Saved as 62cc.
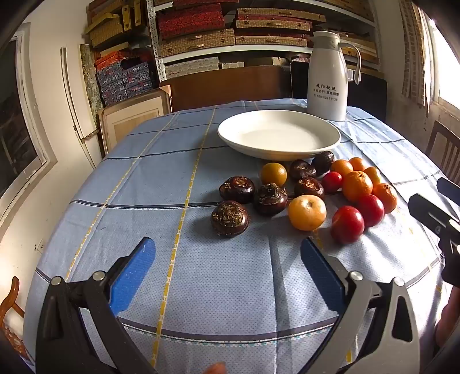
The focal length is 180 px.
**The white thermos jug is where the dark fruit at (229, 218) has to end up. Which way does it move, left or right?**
right

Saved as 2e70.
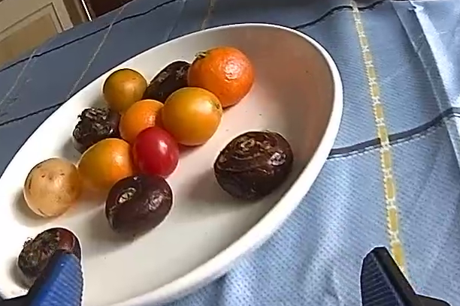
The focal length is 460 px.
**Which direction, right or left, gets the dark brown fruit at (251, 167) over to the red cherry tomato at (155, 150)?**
left

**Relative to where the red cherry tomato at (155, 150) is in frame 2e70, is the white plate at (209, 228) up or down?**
down

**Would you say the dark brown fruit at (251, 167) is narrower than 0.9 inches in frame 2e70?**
no

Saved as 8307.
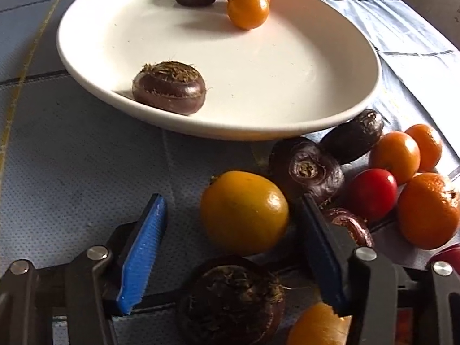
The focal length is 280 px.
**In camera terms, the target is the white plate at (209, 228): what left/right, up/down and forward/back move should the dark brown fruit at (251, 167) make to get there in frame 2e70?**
left by 0.8 inches, down by 1.3 inches, forward by 0.4 inches

